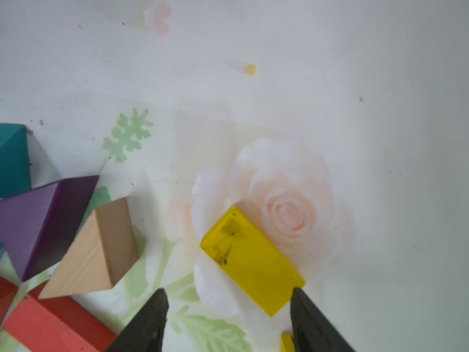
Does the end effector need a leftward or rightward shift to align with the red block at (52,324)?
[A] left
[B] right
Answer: A
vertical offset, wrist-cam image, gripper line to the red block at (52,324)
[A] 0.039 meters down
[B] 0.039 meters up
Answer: A
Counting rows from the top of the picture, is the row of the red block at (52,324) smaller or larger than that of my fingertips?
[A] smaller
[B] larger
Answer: B
